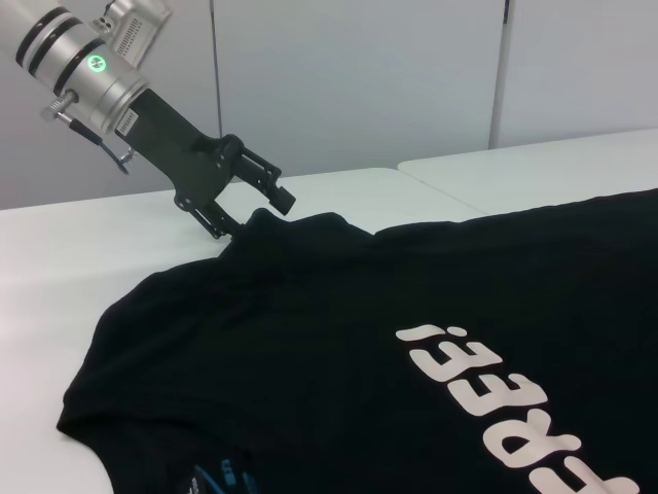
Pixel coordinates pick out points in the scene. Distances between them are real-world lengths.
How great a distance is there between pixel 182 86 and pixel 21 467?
23.74 inches

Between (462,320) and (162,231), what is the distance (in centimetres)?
31.3

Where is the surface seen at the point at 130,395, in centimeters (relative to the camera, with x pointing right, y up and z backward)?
(-12.1, -8.7, -37.2)

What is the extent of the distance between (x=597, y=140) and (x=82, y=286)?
79.1cm

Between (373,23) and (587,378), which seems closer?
(587,378)

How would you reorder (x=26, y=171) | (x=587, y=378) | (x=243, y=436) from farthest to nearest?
1. (x=26, y=171)
2. (x=587, y=378)
3. (x=243, y=436)

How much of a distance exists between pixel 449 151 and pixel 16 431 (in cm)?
74.0

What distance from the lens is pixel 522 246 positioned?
0.58m

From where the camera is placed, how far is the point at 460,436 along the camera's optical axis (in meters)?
0.34

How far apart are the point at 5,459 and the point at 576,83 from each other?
90.2cm

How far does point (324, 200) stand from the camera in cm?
70.3

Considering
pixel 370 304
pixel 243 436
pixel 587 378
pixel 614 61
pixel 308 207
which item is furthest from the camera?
pixel 614 61

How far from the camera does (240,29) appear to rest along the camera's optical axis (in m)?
0.81

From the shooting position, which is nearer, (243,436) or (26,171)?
(243,436)

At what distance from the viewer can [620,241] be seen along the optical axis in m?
0.59

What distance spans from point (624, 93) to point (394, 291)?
69.7 cm

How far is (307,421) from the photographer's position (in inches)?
13.76

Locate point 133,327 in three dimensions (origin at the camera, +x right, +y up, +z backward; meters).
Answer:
(-0.143, -0.056, -0.443)

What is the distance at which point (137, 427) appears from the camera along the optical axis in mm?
346

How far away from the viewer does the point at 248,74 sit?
2.748 feet

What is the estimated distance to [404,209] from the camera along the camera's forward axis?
67.9cm

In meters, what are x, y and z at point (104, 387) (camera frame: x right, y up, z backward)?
(-0.139, -0.084, -0.379)

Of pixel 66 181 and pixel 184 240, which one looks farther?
pixel 66 181
